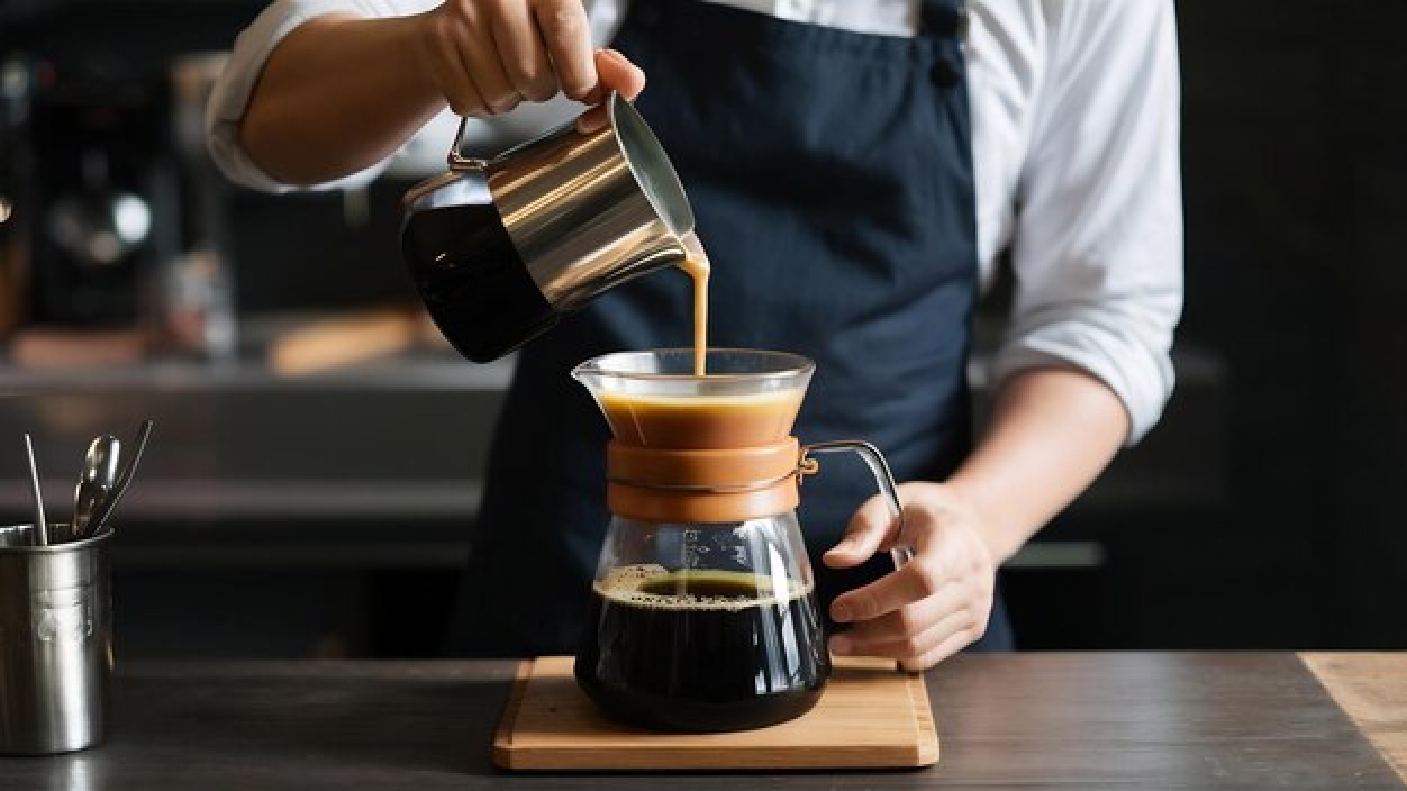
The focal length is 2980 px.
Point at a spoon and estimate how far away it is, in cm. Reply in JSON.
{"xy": [37, 499], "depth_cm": 158.2}
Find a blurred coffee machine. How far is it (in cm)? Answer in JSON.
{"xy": [93, 192], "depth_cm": 310.0}
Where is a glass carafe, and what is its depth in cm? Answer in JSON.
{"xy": [704, 542], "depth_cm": 156.8}
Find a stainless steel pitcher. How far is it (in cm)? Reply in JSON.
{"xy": [542, 230], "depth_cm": 157.1}
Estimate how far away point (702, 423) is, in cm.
154.4
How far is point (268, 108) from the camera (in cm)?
178.3
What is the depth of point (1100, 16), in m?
1.92
